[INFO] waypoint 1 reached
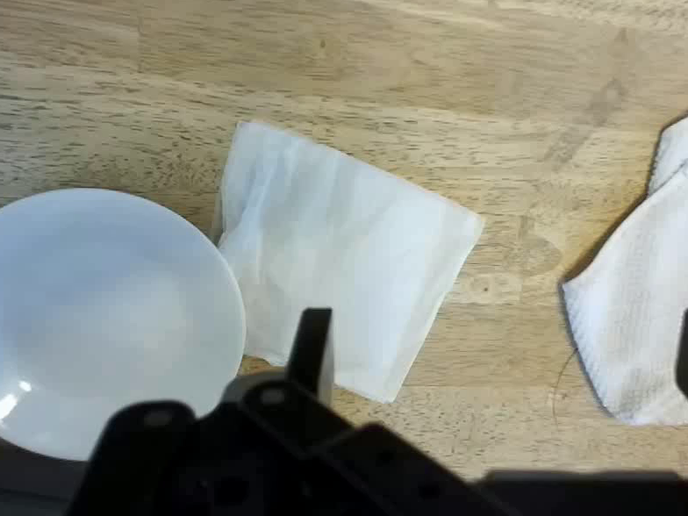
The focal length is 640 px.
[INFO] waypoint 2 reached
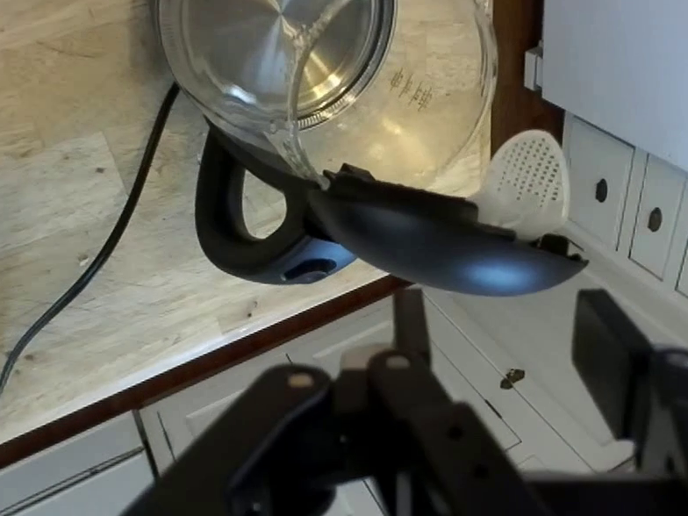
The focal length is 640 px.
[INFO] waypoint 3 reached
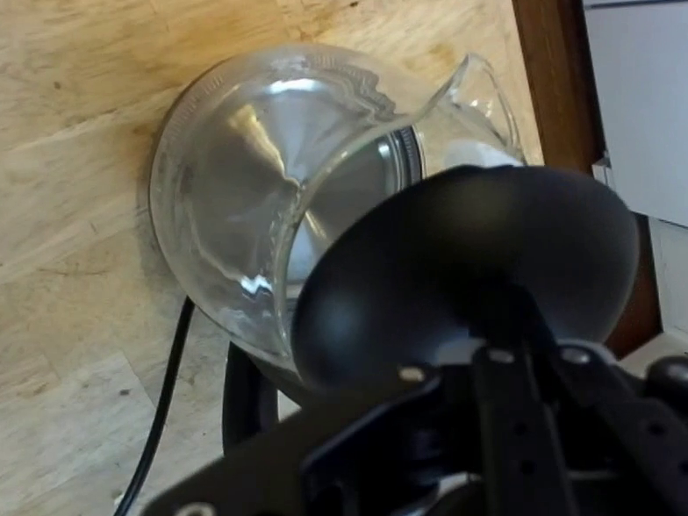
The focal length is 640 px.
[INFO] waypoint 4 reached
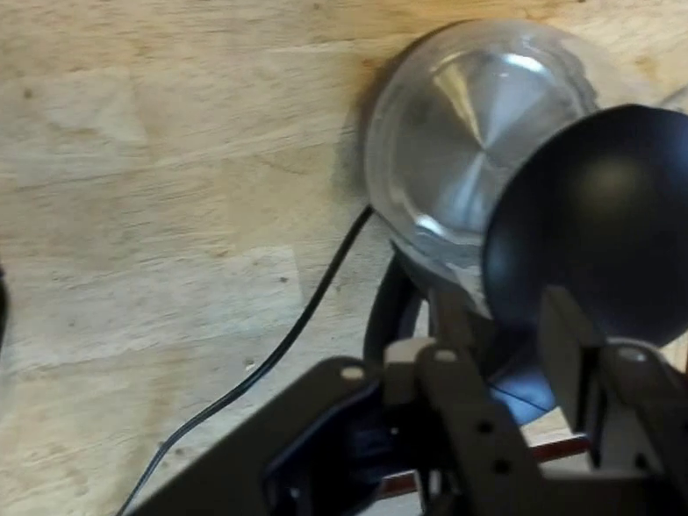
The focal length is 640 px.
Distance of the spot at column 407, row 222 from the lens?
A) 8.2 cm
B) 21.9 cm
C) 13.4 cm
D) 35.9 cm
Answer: D)
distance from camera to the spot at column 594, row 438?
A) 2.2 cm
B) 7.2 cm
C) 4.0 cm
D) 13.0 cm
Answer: D)
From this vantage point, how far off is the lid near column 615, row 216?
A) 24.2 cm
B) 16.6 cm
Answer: A)
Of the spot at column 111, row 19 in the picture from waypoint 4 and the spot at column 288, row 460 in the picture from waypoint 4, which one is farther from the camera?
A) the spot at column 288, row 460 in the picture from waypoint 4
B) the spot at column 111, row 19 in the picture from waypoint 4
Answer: B)
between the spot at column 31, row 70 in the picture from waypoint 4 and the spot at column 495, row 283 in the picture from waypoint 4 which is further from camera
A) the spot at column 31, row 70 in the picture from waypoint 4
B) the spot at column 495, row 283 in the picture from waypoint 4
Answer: A)
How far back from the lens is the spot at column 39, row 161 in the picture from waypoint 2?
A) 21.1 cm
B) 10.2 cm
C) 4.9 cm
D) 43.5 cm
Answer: D)
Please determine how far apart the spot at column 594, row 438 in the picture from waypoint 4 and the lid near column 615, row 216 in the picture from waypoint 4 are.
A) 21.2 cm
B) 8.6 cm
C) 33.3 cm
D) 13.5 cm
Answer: D)
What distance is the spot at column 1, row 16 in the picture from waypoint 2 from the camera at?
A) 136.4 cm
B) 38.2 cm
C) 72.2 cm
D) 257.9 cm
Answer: B)
